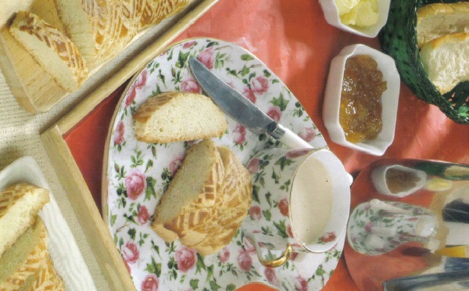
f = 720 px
Comparing the small dish of jam at column 362, row 99 with the bread roll at column 204, row 210, the object at greater depth is the small dish of jam.
Checking the white teacup at column 296, row 201 against the white square bowl at column 384, row 99, the one with less depth is the white teacup.
Looking at the serrated knife at column 242, row 107 and the point at column 321, row 78, what sits nearer the lens is the serrated knife at column 242, row 107.
From the lens, the point at column 365, row 233 is about 0.723 m away.
